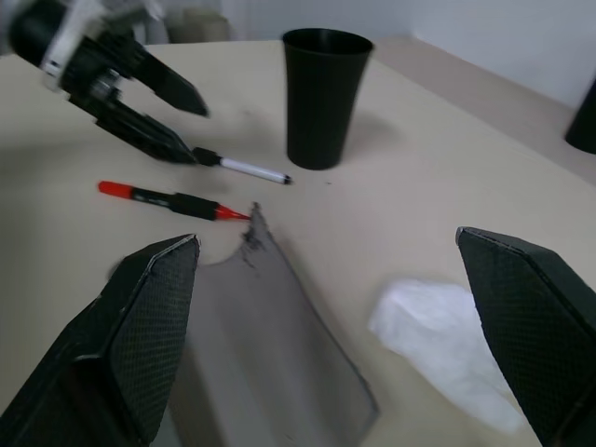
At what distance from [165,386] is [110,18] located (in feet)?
0.884

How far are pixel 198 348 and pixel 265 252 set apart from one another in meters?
0.087

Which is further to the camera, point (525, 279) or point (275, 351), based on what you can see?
point (275, 351)

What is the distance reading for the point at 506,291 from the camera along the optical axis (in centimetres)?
7.8

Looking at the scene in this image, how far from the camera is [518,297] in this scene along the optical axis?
0.074 m

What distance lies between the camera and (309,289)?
252 millimetres

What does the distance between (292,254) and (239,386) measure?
0.106 m

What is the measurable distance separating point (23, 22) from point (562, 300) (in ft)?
1.045

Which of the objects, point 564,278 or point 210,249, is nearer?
point 564,278

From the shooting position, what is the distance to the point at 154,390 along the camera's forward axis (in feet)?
0.226

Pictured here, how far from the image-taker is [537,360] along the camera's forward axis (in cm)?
6.8

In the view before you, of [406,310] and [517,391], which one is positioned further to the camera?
[406,310]

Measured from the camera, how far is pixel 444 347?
0.697 feet

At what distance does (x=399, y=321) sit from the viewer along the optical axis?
226mm

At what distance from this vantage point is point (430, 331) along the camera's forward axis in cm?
21.9

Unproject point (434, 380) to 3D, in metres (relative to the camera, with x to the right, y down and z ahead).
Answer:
(0.079, 0.089, 0.206)

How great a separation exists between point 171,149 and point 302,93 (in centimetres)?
12.2

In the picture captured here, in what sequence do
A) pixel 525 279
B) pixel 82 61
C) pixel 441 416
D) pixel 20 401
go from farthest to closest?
pixel 82 61
pixel 441 416
pixel 525 279
pixel 20 401

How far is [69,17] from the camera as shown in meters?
0.243

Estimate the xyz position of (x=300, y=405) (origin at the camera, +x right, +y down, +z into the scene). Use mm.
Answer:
(4, 96, 192)

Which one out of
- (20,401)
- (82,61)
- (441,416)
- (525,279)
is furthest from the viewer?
(82,61)

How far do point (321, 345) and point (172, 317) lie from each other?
155 mm

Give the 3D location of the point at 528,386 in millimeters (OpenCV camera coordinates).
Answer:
(46, 32, 71)
